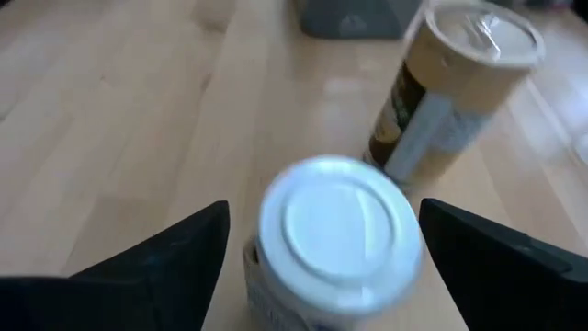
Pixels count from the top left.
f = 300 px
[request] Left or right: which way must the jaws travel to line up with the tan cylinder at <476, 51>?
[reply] right
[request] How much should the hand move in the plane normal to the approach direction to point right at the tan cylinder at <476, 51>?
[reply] right by 7.4 cm, up by 5.7 cm
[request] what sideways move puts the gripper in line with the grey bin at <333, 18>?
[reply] right by 2.9 cm
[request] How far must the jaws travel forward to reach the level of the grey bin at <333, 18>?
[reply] 24.9 cm
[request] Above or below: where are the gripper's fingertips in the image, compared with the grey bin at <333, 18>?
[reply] below
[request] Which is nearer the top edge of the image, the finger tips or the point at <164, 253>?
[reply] the finger tips
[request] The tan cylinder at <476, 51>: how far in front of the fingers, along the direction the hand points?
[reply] 5.3 cm
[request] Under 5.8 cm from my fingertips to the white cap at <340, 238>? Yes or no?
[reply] yes
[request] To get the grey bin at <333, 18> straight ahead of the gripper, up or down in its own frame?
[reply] up
